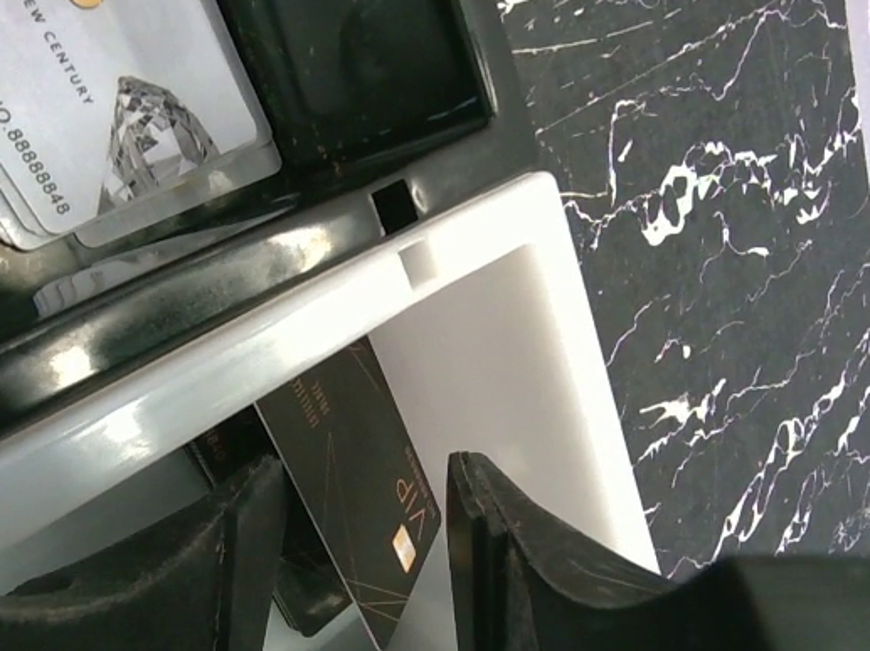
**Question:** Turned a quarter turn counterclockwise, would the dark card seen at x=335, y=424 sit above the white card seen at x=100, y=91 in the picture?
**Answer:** yes

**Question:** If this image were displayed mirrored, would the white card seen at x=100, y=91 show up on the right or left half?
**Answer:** right

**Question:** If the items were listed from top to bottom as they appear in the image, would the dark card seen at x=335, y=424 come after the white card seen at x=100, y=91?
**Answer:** yes

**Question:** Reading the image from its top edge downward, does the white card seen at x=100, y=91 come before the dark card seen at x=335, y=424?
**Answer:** yes

